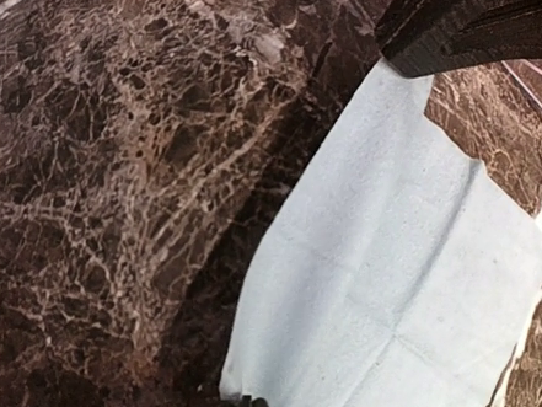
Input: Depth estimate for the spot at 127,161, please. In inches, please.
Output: Approximately 4.7 in.
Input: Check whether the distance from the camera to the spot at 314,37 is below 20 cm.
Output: Yes.
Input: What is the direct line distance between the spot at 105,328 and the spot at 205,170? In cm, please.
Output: Close to 5.6 cm.
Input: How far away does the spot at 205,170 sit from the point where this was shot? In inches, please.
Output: It's roughly 5.0 in from the lens.
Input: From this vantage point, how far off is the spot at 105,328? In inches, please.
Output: Approximately 4.3 in.
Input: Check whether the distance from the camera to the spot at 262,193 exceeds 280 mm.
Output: No.
